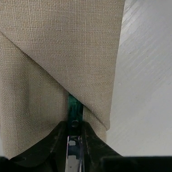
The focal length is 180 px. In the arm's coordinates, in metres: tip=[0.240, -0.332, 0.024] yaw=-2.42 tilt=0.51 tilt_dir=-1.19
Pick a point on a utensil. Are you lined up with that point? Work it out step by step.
Utensil: at (74, 107)
Spot straight below the gripper: (74, 124)
Offset right in the image: about -0.001 m
Offset up in the image: about 0.020 m
Image right, in the arm's axes = (cos(yaw), sin(yaw)) = (cos(-2.42), sin(-2.42)) = (-0.751, -0.661)
Image up, in the arm's axes = (-sin(yaw), cos(yaw)) = (0.661, -0.751)
Move = offset right * image right + offset up * image up = -0.001 * (-0.751, -0.661) + 0.020 * (0.661, -0.751) = (0.014, -0.014) m
New position = tip + move = (0.240, -0.332) + (0.014, -0.014) = (0.254, -0.346) m
Distance to move = sqrt(0.014^2 + (-0.014)^2) = 0.01980 m
Lined up (within 0.02 m)? 0.01980 < 0.02, so yes
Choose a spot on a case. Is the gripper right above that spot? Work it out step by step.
Case: at (52, 48)
Spot straight below the gripper: (74, 124)
Offset right in the image: about -0.014 m
Offset up in the image: about 0.064 m
Image right, in the arm's axes = (cos(yaw), sin(yaw)) = (cos(-2.42), sin(-2.42)) = (-0.751, -0.661)
Image up, in the arm's axes = (-sin(yaw), cos(yaw)) = (0.661, -0.751)
Move = offset right * image right + offset up * image up = -0.014 * (-0.751, -0.661) + 0.064 * (0.661, -0.751) = (0.053, -0.039) m
New position = tip + move = (0.240, -0.332) + (0.053, -0.039) = (0.293, -0.371) m
Distance to move = sqrt(0.053^2 + (-0.039)^2) = 0.066 m
Lined up (within 0.02 m)? 0.066 >= 0.02, so no
